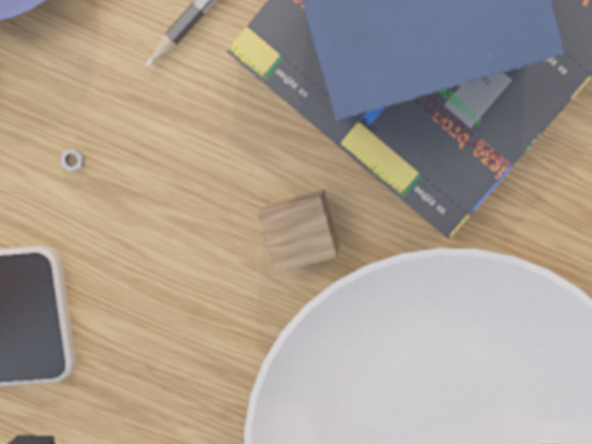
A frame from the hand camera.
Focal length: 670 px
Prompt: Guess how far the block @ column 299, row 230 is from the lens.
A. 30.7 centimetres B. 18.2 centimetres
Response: A. 30.7 centimetres

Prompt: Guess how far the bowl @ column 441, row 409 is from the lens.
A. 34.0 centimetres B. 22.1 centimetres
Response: A. 34.0 centimetres

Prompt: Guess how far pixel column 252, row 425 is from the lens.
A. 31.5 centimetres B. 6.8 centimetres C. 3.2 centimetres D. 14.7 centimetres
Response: A. 31.5 centimetres

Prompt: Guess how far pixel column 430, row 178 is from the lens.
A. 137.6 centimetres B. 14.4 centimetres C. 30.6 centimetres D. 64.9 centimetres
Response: C. 30.6 centimetres

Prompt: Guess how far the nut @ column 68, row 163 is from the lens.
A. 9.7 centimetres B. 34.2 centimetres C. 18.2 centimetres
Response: B. 34.2 centimetres

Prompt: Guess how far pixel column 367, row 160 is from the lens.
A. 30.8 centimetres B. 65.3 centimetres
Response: A. 30.8 centimetres

